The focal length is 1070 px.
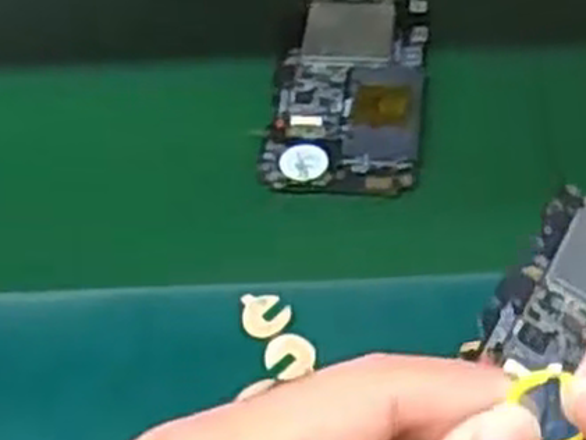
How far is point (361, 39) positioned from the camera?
49.4 centimetres

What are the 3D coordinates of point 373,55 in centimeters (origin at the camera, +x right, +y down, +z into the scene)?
(3.7, -7.6, 48.8)

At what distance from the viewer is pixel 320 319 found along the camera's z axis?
1.270ft

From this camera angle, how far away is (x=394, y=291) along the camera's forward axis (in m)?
0.390

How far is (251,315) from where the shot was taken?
15.46 inches

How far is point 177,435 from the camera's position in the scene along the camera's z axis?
22.0cm

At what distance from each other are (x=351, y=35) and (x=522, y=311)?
0.245m

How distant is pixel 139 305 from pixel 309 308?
6.4 centimetres

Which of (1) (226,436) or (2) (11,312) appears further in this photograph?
(2) (11,312)

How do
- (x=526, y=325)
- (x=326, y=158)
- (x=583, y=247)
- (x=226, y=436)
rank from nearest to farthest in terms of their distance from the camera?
(x=226, y=436) < (x=526, y=325) < (x=583, y=247) < (x=326, y=158)

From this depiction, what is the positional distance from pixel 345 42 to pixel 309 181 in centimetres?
8.4

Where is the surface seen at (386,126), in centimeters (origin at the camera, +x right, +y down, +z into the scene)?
(4.0, -4.0, 45.9)

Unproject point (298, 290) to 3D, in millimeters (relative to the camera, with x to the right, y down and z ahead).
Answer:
(2, 26, 395)

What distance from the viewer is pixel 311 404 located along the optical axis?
221 millimetres

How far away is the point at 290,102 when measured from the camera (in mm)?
476

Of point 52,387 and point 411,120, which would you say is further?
point 411,120

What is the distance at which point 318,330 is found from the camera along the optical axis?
1.266ft

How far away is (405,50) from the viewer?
0.489 m

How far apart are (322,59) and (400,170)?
3.00 inches

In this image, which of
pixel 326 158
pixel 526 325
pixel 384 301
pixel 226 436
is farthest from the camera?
pixel 326 158

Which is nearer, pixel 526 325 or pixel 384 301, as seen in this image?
pixel 526 325

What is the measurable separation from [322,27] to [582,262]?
0.238 meters

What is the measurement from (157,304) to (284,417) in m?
0.186
